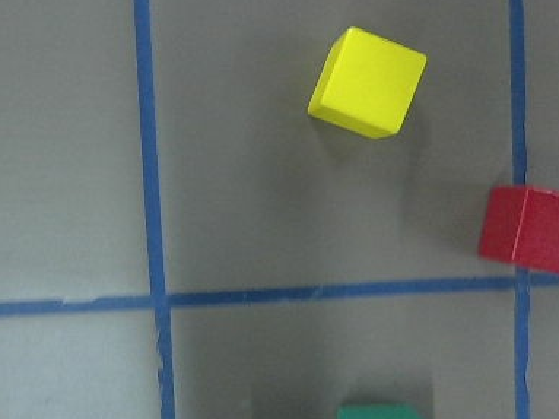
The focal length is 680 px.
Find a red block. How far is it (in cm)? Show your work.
Location: (539, 228)
Edge pixels: (533, 267), (549, 190)
Span in the image = √((549 − 533)² + (267 − 190)²) = 79 px
True span ≈ 4.8 cm
Depth = focal length × true span / span in the image = 680 × 4.8 / 79 = 41.3 cm
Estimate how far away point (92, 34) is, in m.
0.435
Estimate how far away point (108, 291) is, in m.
0.451
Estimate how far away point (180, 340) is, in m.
0.456
